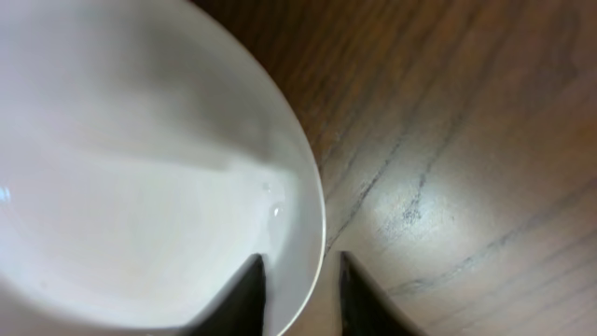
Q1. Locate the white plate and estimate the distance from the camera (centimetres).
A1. <141, 168>, 12.4 centimeters

